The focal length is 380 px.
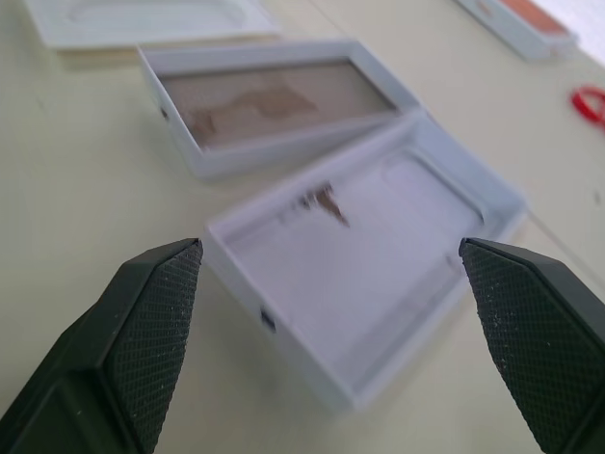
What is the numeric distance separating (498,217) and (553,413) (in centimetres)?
24.2

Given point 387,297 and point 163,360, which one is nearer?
point 163,360

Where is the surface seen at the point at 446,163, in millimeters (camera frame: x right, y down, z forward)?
(110, -48, 289)

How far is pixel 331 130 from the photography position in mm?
252

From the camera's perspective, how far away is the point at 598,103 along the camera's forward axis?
471 mm

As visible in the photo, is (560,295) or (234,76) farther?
(234,76)

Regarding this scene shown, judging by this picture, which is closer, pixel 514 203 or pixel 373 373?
pixel 373 373

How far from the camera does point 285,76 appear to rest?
0.973ft

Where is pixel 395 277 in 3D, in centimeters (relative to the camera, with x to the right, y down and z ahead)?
(5.5, 3.0, 22.6)

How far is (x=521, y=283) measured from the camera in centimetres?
7.5

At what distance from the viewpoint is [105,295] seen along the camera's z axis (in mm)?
65

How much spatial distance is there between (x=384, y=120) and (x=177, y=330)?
0.24m

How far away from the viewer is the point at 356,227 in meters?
0.24

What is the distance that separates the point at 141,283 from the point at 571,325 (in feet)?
0.24

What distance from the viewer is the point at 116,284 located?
0.223ft

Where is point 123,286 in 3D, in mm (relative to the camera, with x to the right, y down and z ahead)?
(-32, 11, 67)

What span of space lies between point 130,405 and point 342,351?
0.439 ft

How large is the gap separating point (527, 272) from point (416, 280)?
159 mm

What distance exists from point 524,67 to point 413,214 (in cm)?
34.9

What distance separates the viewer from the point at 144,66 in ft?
0.78

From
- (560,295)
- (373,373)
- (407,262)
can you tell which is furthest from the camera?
(407,262)

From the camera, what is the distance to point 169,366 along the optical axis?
3.03 inches

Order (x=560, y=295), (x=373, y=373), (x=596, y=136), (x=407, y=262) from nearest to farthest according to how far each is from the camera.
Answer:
(x=560, y=295)
(x=373, y=373)
(x=407, y=262)
(x=596, y=136)
